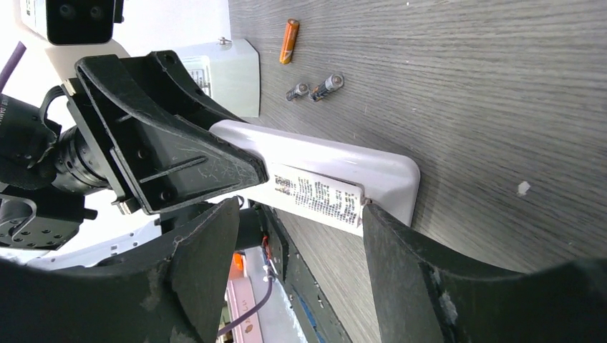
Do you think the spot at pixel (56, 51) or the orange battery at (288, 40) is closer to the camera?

spot at pixel (56, 51)

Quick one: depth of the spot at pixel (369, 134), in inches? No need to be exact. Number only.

7

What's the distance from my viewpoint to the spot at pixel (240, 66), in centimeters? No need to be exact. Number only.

40

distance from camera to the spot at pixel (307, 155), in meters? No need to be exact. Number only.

0.16

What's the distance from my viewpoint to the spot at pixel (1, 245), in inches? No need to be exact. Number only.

10

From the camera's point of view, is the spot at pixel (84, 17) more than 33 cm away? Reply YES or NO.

NO.

